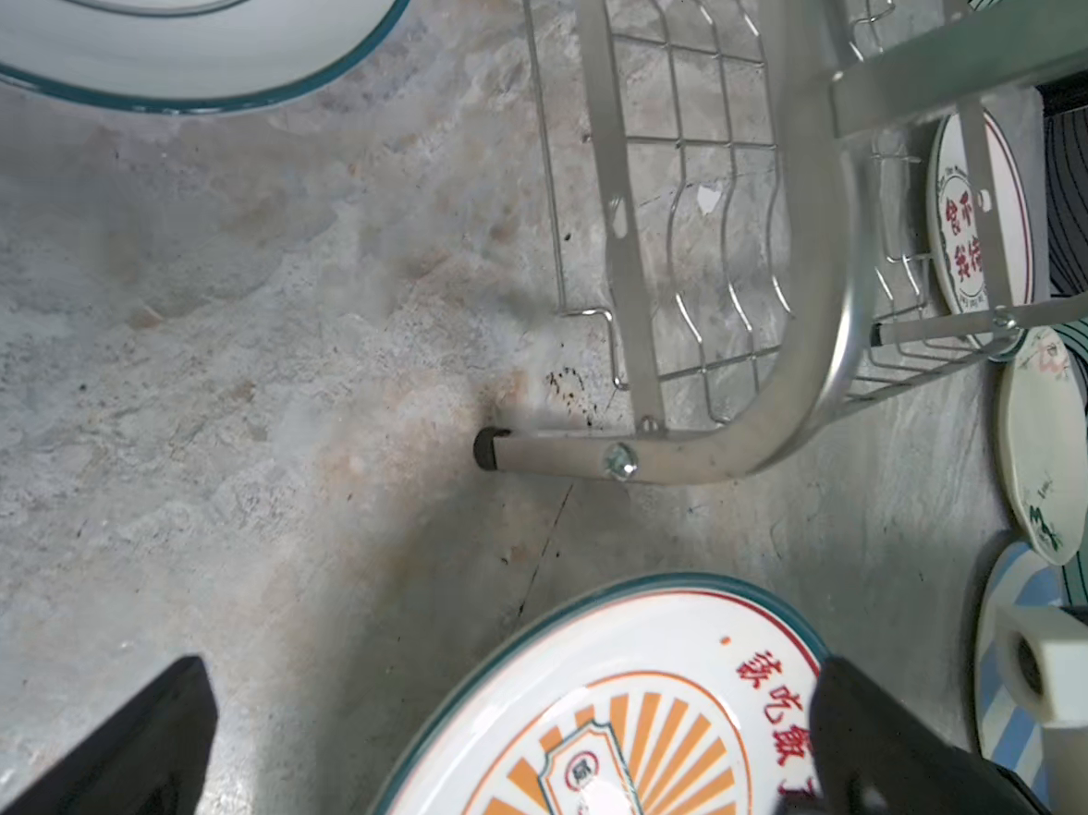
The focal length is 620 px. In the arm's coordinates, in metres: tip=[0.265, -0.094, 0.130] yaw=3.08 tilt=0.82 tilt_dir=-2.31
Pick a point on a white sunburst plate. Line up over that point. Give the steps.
White sunburst plate: at (618, 747)
Going straight down, the gripper lands at: (284, 550)
Offset right in the image ~ 0.104 m
Offset up in the image ~ -0.067 m
Image right, in the arm's axes = (cos(yaw), sin(yaw)) = (cos(3.08), sin(3.08)) = (-0.998, 0.062)
Image up, in the arm's axes = (-sin(yaw), cos(yaw)) = (-0.062, -0.998)
Move = offset right * image right + offset up * image up = 0.104 * (-0.998, 0.062) + (-0.067) * (-0.062, -0.998) = (-0.100, 0.073) m
Target = tip + move = (0.265, -0.094) + (-0.100, 0.073) = (0.165, -0.021) m
Distance to move = sqrt((-0.100)**2 + 0.073**2) = 0.124 m
Lined up before moving (within 0.02 m)? 0.124 >= 0.02, so no
